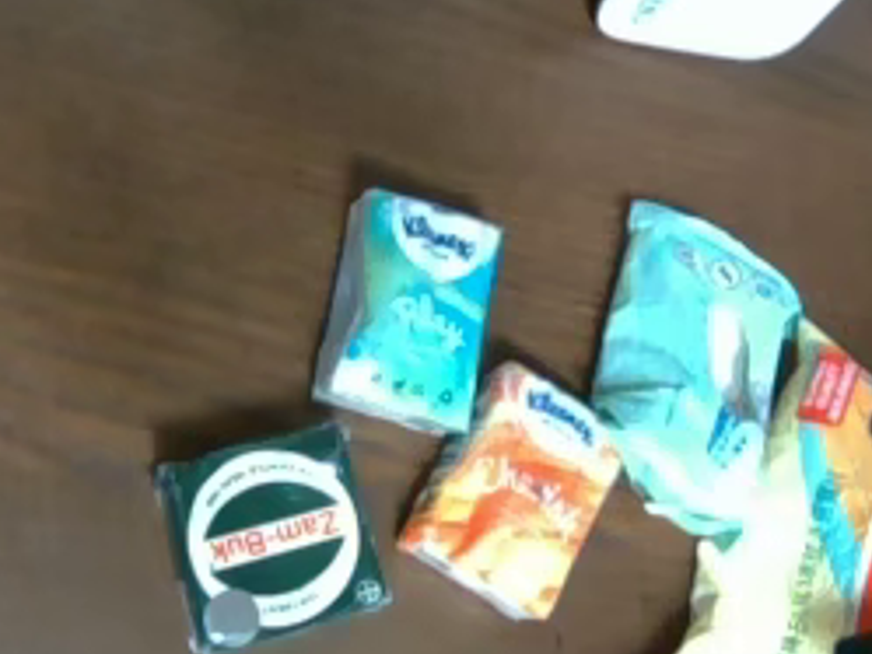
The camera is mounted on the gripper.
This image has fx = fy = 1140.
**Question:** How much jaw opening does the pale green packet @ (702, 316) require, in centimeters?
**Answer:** Around 6.2 cm.

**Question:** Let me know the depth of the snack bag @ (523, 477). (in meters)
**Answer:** Around 0.377 m.

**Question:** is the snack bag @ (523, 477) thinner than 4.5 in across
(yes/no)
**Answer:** Yes.

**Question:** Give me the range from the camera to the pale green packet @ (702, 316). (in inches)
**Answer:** Around 15.8 in.

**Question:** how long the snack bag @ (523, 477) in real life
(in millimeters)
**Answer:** Around 74 mm.

